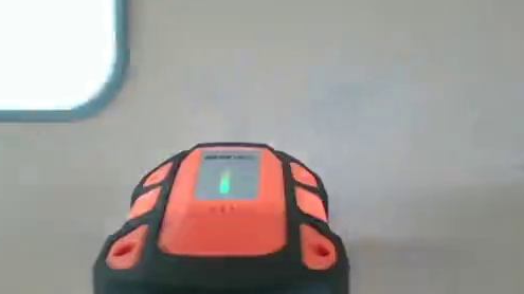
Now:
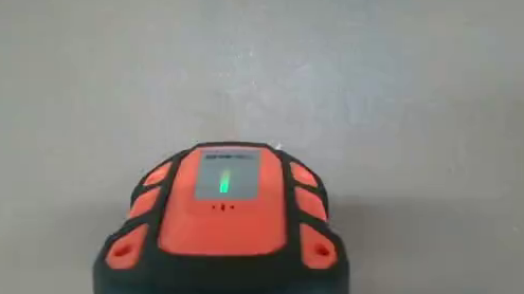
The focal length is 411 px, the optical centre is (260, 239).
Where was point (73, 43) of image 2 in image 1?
[141, 149]
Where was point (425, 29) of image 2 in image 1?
[382, 152]
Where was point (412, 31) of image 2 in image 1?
[373, 153]
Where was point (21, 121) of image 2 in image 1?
[100, 198]
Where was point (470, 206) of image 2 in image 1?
[412, 274]
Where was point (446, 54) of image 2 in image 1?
[396, 170]
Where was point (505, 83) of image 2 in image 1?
[437, 191]
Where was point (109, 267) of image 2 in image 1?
on the gripper
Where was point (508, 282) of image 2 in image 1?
out of view
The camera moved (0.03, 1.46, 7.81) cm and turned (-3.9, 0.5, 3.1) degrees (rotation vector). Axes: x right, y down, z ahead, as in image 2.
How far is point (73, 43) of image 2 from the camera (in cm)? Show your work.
Same point in image 1: (141, 149)
Lens distortion: small
With the camera's turn undone = (141, 149) rotated by (3.9, -0.5, -3.1) degrees = (129, 126)
Disparity in y = 126 - 43 = 83 px
Pixels from centre = 126 - 239 = -113 px
Depth = (focal length × move down - pixels from centre × move ahead) / disparity = (411 × 1.46 - (-113) × 7.81) / 83 = (600.06 - (-882.53)) / 83 = 1482.59 / 83 = 17.9 cm
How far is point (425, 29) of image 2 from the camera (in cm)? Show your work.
Same point in image 1: (382, 152)
Lens distortion: small
With the camera's turn undone = (382, 152) rotated by (3.9, -0.5, -3.1) degrees = (374, 116)
Disparity in y = 116 - 29 = 87 px
Pixels from centre = 116 - 239 = -123 px
Depth = (focal length × move down - pixels from centre × move ahead) / disparity = (411 × 1.46 - (-123) × 7.81) / 87 = (600.06 - (-960.63)) / 87 = 1560.69 / 87 = 17.9 cm
